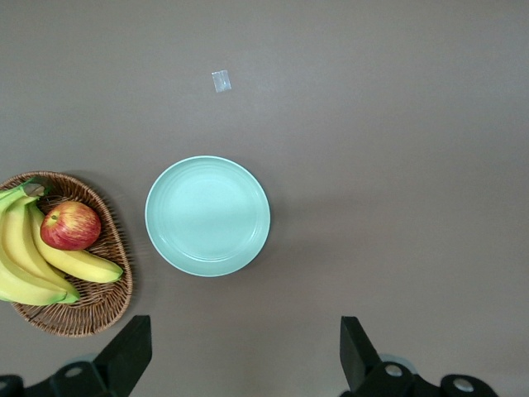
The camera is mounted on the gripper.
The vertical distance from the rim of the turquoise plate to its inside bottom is 0.019 m.
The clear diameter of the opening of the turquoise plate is 0.187 m.
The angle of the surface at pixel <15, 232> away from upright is 51°.
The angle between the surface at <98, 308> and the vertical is 69°.
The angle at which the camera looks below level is 80°.
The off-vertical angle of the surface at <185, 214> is 87°.
